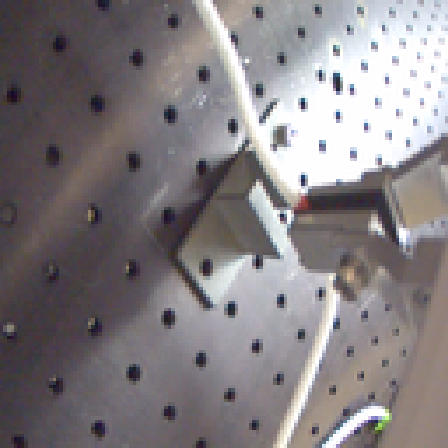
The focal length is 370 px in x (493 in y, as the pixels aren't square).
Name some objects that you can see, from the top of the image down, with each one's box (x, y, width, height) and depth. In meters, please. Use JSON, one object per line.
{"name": "gray metal bracket", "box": [178, 105, 112, 199], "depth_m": 0.170}
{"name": "white cable", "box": [322, 406, 70, 42], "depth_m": 0.262}

